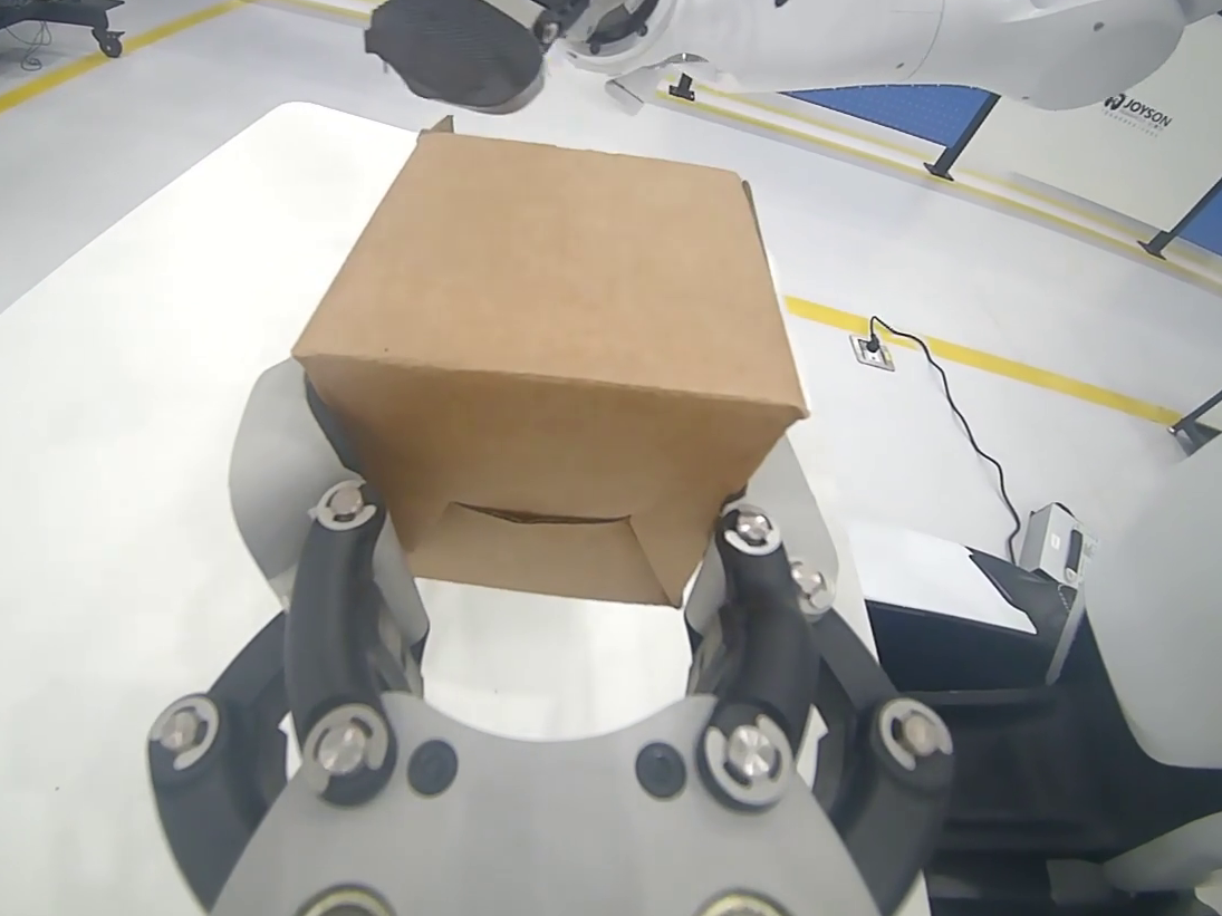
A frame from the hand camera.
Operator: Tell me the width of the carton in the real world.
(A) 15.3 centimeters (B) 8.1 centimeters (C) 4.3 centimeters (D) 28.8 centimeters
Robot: B
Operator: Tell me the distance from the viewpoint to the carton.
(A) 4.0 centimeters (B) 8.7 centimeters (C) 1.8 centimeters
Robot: B
